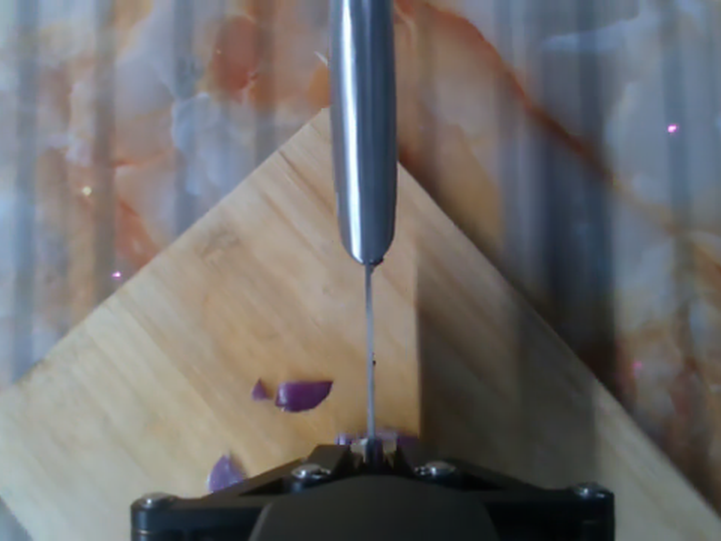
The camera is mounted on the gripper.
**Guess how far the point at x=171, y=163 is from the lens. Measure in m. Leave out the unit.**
0.341

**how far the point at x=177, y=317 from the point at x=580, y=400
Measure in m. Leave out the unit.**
0.187

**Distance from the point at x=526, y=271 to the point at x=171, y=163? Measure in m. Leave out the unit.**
0.182

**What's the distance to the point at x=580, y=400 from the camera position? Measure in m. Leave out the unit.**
0.302

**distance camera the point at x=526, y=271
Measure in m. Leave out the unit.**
0.325

